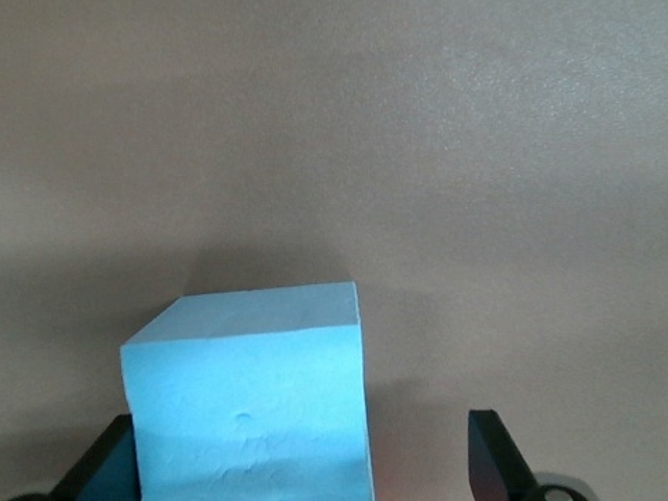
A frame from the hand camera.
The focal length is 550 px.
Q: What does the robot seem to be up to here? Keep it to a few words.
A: Lining up to grasp a block
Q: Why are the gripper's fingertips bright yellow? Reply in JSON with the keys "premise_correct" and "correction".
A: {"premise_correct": false, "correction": "The gripper's fingertips are black, not bright yellow."}
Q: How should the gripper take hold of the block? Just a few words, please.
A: Gently, by its opposite sides
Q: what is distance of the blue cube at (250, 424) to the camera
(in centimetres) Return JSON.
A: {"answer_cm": 13.6}
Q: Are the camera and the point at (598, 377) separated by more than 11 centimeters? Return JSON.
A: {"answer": true}
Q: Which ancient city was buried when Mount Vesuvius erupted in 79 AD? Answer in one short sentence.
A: Pompeii was buried by the eruption, along with nearby towns such as Herculaneum.
